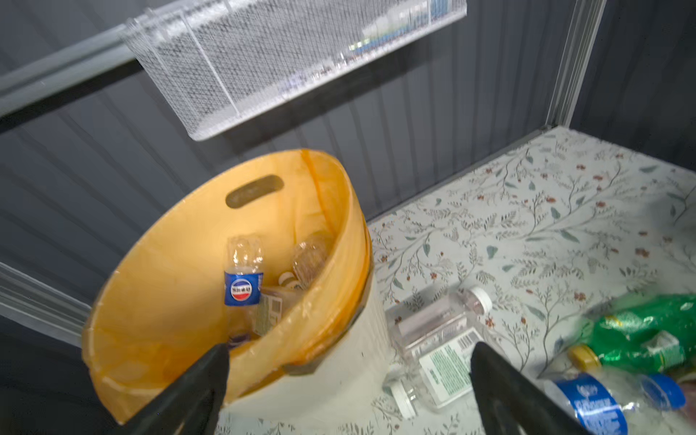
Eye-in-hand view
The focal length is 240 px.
**Question:** Please work out how wide the blue label is. Give it in centimeters.
**Answer:** 4.5 cm.

**Question:** depth from camera for the floral worktop
Give it in centimeters.
**Answer:** 49.8 cm.

**Question:** Is the bin or is the blue label the farther one from the camera?
**Answer:** The blue label.

